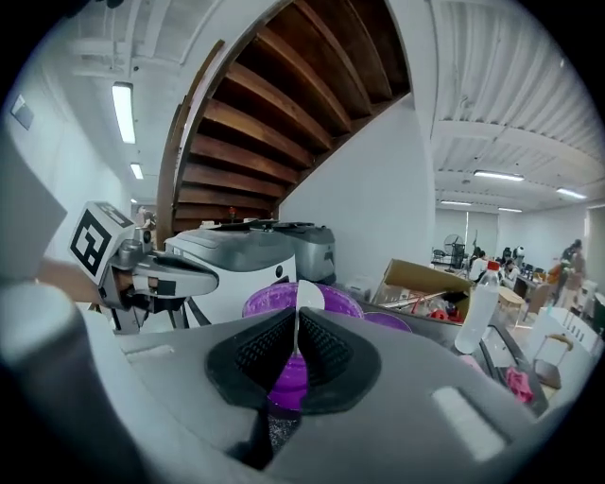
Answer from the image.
Estimate the distance from the camera to the point at (307, 295). Report lengths in centimetres.
Answer: 12.8 cm
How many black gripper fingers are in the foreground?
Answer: Two
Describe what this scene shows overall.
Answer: A gripper with black fingers reaches toward a cluttered work surface with purple round items, an open cardboard box and a clear bottle. Behind it, a curved wooden staircase rises along a white wall. To the right is a large bright room with ceiling lights and a lot of equipment.
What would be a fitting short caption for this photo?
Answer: Robot gripper in a workspace under wooden stairs
What's the depth to the point at (402, 146) (centimetres)?
Answer: 103.2 cm
